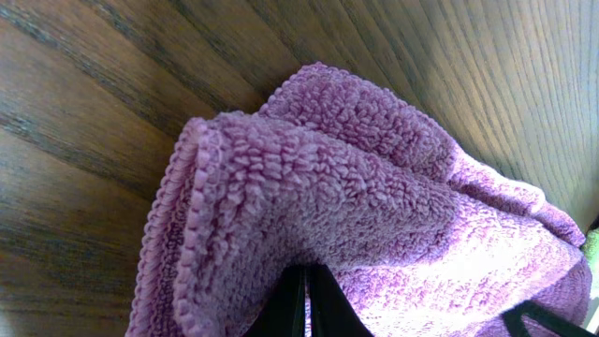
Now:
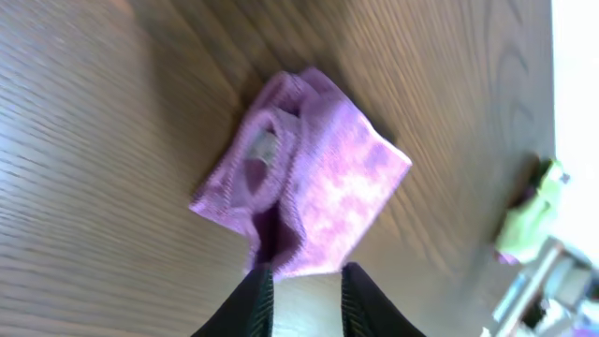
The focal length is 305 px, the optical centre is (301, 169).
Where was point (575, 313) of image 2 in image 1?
out of view
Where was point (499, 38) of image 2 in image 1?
out of view
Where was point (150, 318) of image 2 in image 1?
out of view
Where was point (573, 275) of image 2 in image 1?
out of view
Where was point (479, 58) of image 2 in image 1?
out of view
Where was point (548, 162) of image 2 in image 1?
out of view
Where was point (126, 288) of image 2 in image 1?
out of view
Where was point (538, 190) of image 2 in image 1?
out of view
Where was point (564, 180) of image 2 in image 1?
out of view
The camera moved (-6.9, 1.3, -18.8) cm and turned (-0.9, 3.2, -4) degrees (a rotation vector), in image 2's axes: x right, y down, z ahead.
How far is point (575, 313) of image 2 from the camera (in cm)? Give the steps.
In image 1: out of view, so can't triangulate
Depth by eye ~ 112.6 cm
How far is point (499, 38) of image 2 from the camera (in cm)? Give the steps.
In image 1: out of view, so can't triangulate
Depth by eye ~ 32.8 cm
